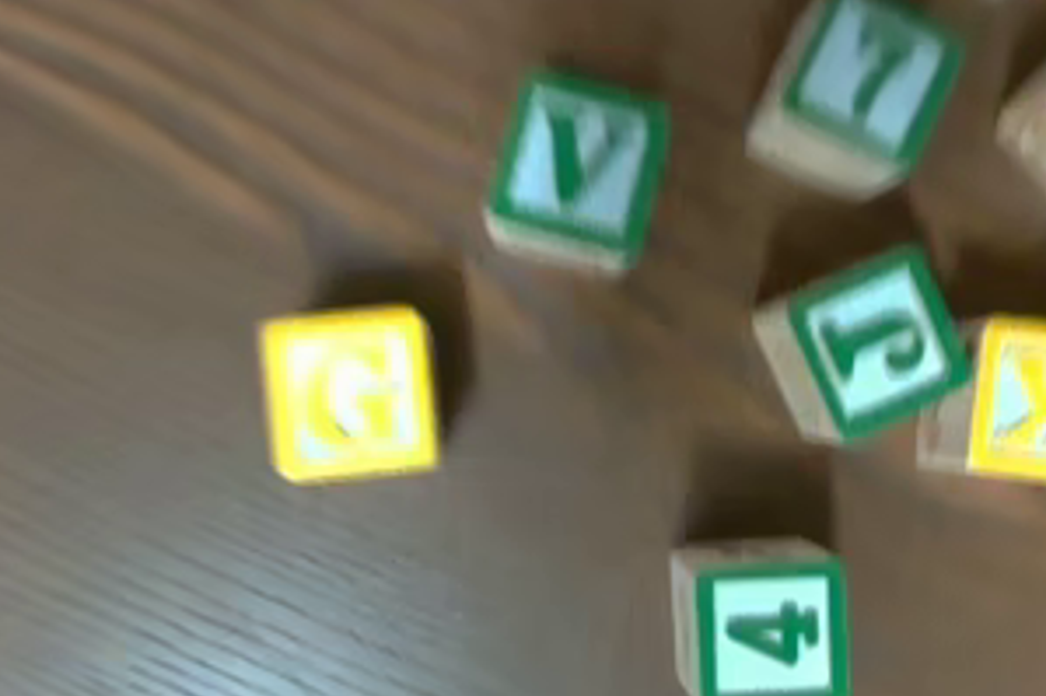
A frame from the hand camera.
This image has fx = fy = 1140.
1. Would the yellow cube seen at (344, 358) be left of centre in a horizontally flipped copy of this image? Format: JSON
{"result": "no"}
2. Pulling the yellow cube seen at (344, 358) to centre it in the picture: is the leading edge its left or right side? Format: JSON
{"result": "right"}
